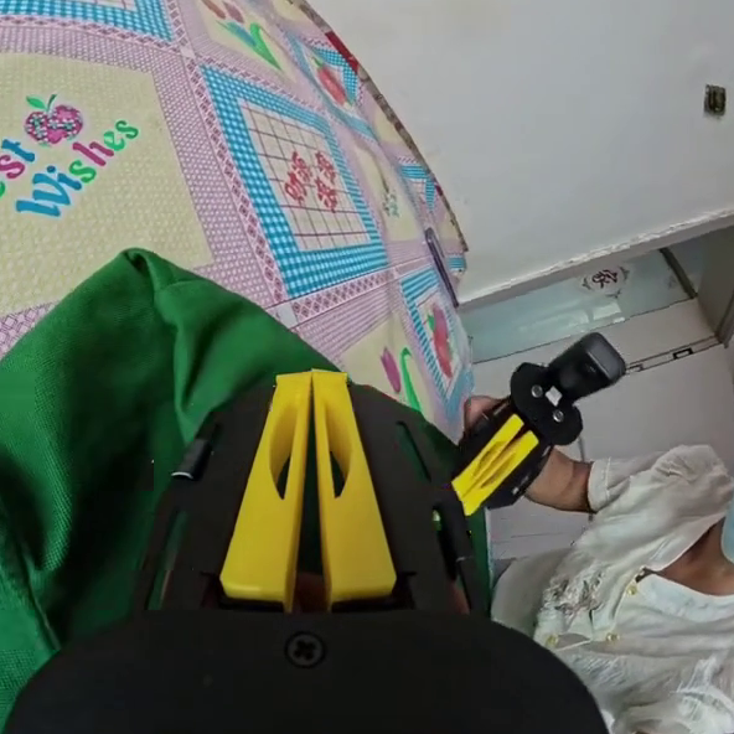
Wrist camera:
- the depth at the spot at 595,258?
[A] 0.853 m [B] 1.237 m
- [B] 1.237 m
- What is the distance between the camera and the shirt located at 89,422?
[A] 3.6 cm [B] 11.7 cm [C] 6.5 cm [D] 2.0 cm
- [B] 11.7 cm
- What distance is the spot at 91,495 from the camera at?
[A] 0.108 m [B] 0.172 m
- [A] 0.108 m
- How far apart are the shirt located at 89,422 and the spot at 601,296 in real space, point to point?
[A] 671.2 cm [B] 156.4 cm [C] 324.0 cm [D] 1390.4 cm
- [C] 324.0 cm
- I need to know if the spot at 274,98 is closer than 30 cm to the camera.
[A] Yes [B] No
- [B] No
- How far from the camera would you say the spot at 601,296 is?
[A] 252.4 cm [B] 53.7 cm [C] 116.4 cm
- [A] 252.4 cm
